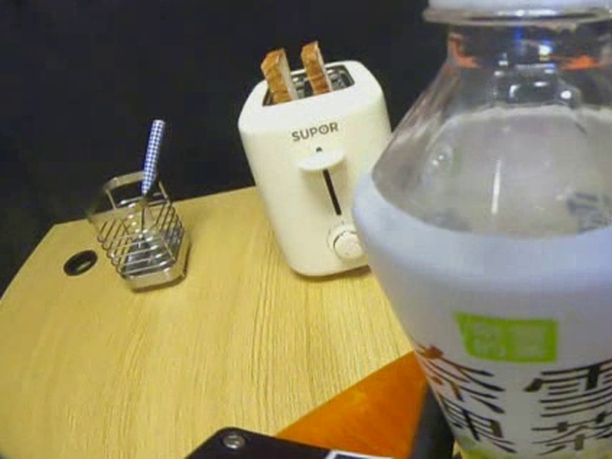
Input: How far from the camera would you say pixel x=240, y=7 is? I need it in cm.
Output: 55.0
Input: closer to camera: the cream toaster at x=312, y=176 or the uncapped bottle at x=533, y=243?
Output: uncapped bottle
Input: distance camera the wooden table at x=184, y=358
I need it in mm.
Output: 356
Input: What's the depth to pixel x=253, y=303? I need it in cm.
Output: 39.9
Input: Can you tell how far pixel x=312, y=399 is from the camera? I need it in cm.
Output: 28.7
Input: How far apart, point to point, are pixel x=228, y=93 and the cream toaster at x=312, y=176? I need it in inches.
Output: 12.6
